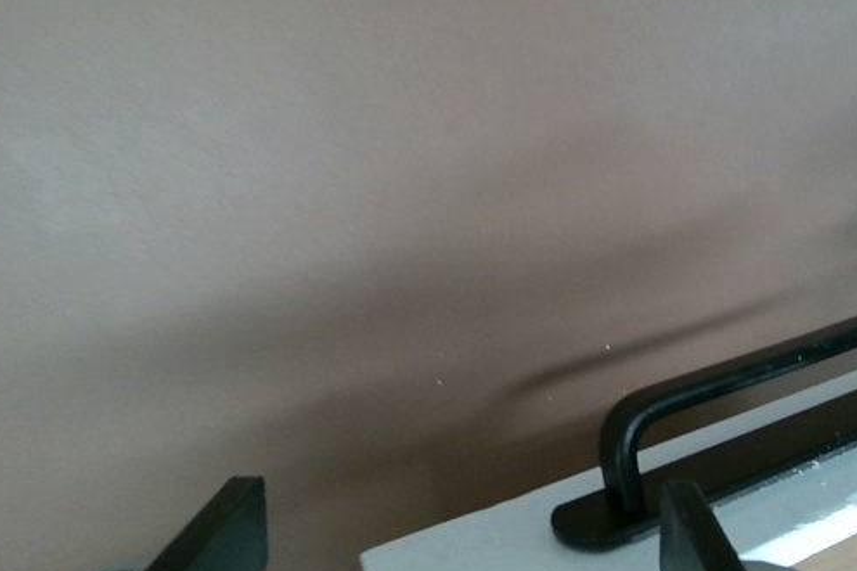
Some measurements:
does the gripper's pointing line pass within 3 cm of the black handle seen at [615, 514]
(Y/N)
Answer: N
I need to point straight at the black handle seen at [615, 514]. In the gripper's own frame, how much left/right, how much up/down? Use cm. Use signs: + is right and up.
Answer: [4.3, -2.4]
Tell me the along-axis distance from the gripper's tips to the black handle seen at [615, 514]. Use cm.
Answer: 3.6
